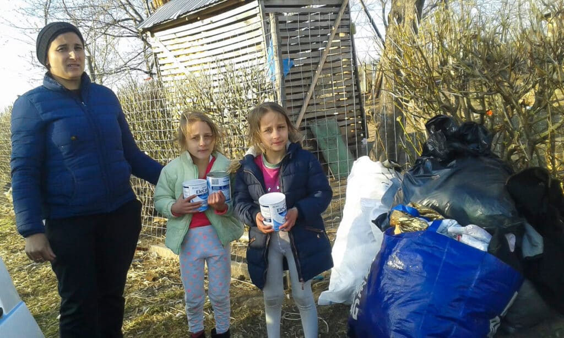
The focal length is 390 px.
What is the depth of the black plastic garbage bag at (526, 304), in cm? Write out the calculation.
Edges: (500, 328), (542, 298)
Real size: about 27.5 cm
Size in the image = sqrt((542 - 500)^2 + (328 - 298)^2) = 52 px
Depth = focal length * real size / size in the image = 390 * 27.5 / 52 = 206.2 cm
